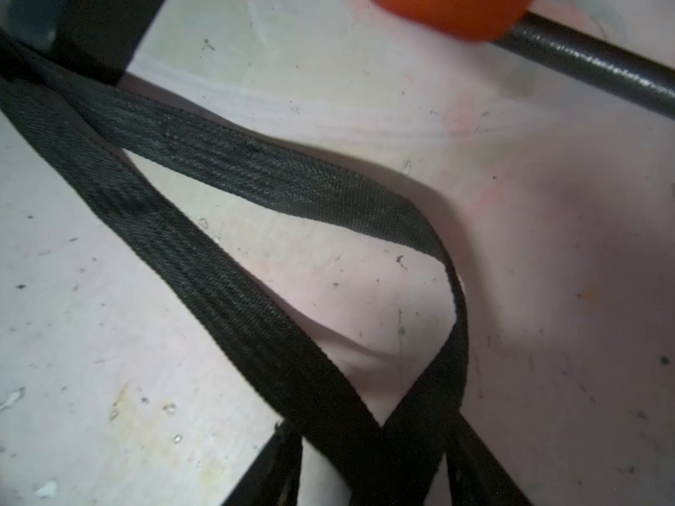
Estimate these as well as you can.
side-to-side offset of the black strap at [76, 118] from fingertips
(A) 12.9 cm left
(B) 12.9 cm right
A
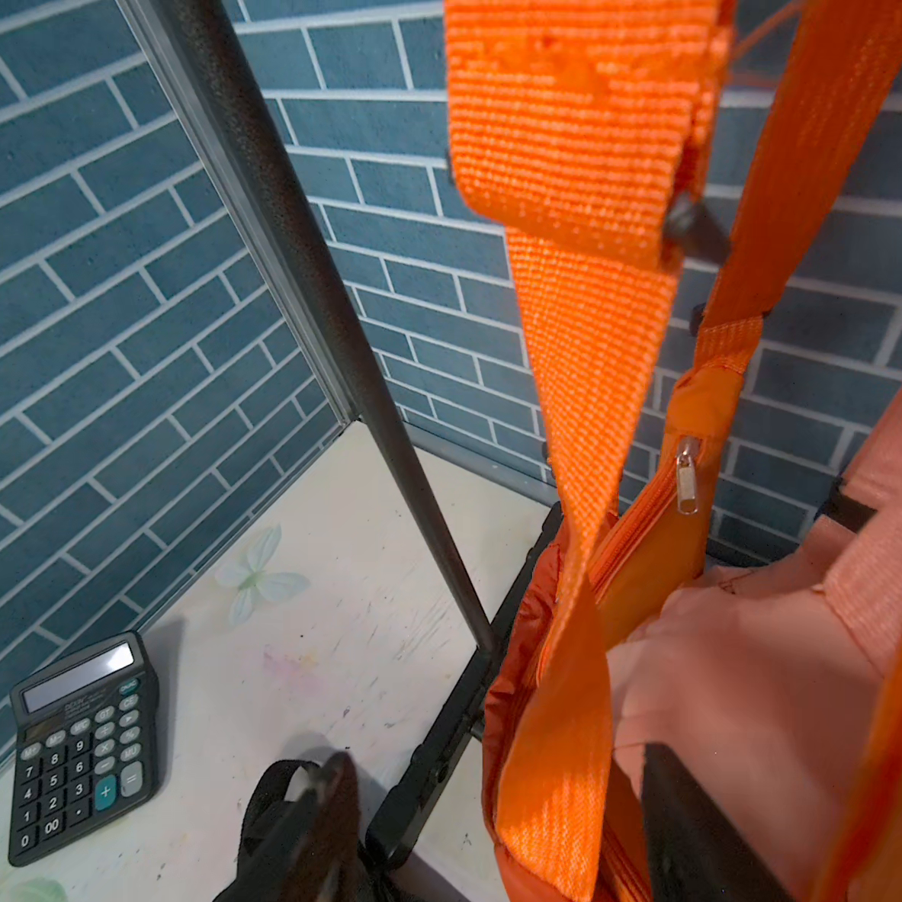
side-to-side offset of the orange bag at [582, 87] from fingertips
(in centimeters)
1.2 cm right
